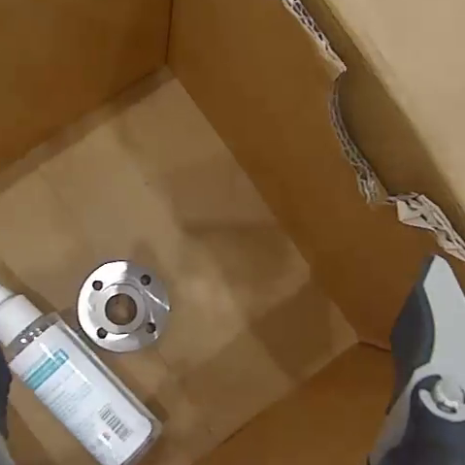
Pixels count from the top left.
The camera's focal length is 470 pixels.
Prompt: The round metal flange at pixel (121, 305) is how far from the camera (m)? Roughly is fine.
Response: Approx. 0.29 metres.

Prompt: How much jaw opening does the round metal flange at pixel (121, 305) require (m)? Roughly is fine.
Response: Approx. 0.06 metres.

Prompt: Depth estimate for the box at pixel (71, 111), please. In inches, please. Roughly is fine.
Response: Approx. 11 inches.

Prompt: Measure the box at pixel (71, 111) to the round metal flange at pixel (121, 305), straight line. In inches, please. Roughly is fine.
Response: Approx. 5 inches.

